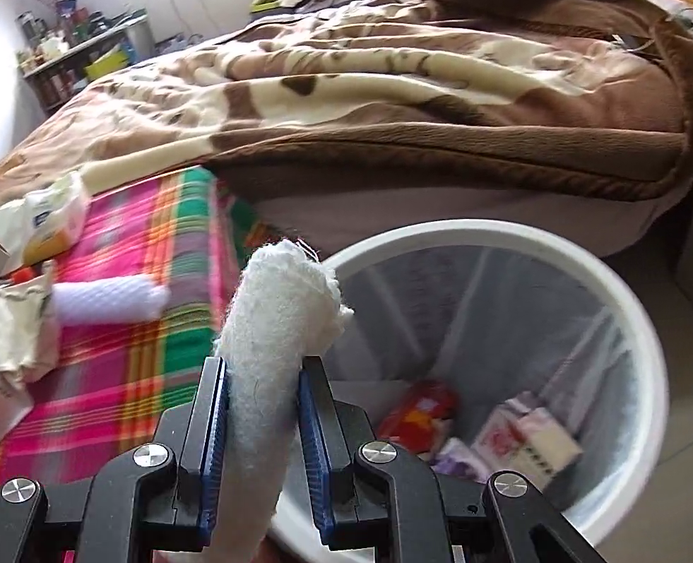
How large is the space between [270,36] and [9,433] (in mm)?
1494

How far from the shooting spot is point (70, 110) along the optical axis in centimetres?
110.8

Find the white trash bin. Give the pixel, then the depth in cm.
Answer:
(612,290), 22.9 cm

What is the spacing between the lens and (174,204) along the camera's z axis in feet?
1.363

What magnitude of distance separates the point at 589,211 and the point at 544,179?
0.108m

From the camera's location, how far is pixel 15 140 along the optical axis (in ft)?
5.517

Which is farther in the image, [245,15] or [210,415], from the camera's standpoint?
[245,15]

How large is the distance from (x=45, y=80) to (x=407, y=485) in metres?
2.746

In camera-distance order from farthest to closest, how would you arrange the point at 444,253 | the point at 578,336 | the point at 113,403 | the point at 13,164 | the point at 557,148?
the point at 13,164 > the point at 557,148 > the point at 444,253 > the point at 578,336 > the point at 113,403

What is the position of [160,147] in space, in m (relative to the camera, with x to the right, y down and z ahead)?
(-0.293, -0.216, 0.629)

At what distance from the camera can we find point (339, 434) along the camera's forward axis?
0.088 metres

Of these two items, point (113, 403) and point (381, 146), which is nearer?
point (113, 403)

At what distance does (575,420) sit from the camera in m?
0.274

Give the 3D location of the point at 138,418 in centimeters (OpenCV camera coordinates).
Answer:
(-12.1, 8.4, 23.0)

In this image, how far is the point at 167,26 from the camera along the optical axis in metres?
2.167

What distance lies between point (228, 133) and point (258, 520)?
61.2cm

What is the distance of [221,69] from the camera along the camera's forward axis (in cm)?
99.5

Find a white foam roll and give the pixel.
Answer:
(270,361)

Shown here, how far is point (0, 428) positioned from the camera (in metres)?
0.224
